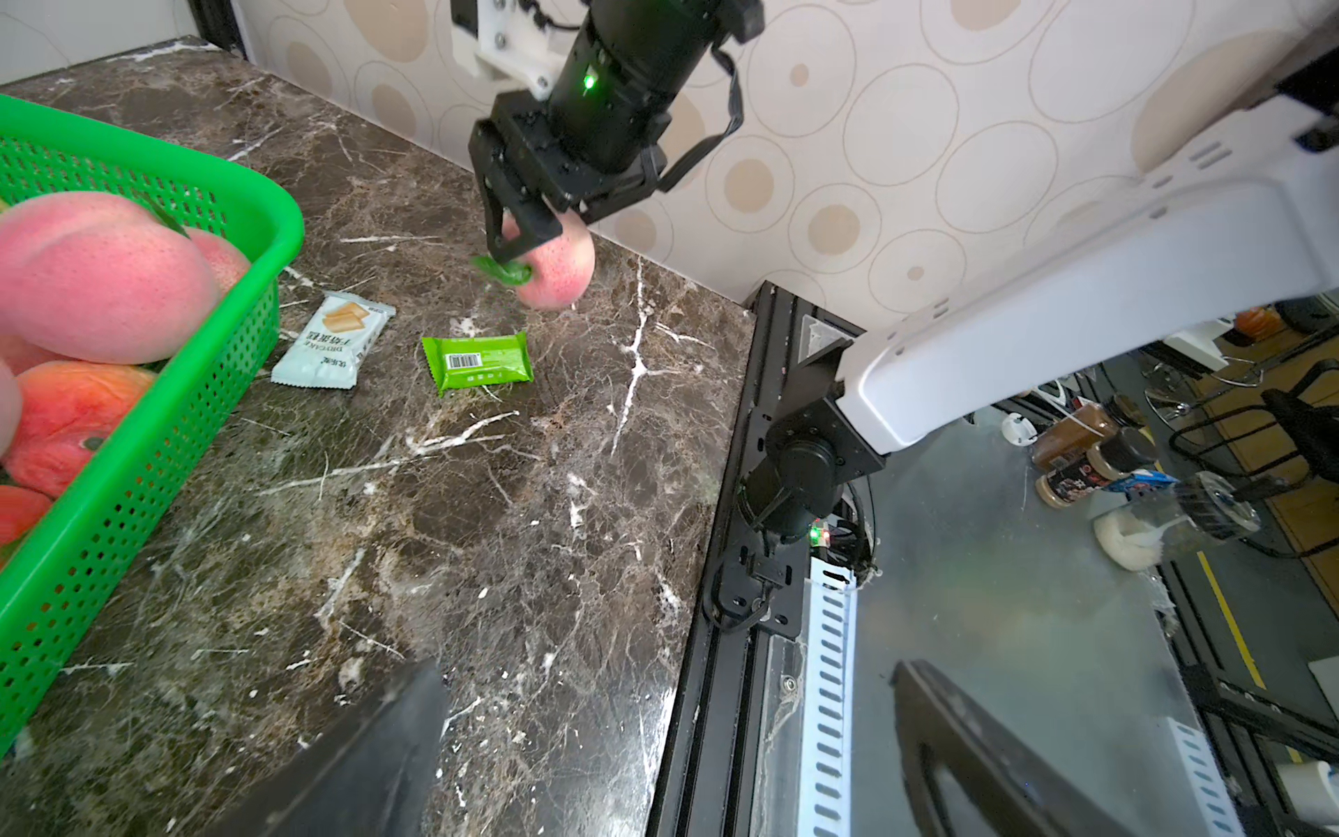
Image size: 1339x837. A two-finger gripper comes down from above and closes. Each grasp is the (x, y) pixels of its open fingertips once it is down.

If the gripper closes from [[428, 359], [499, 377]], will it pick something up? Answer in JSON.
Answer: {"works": false, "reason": "too_narrow"}

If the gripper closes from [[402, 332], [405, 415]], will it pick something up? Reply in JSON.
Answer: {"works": false, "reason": "misses"}

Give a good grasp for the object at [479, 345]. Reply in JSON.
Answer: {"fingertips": [[466, 330], [489, 408]]}

